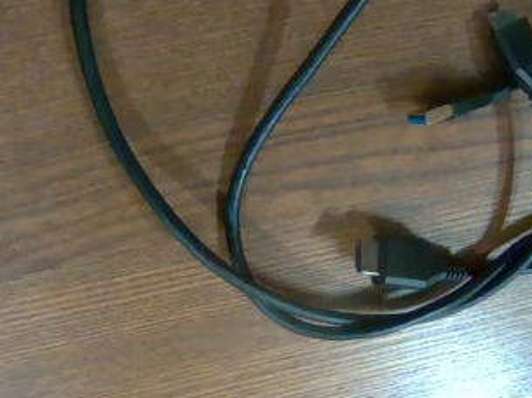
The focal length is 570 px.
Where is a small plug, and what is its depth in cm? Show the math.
Pixel: (405, 262)
Opposite edges: (410, 238), (410, 288)
Apparent span = 288 - 238 = 50 px
Actual span ≈ 2.1 cm
Distance = focal length × actual span / apparent span = 570 × 2.1 / 50 = 23.9 cm
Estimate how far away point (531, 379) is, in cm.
26.2
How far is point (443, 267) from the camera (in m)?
0.235
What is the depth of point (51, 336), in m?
0.215
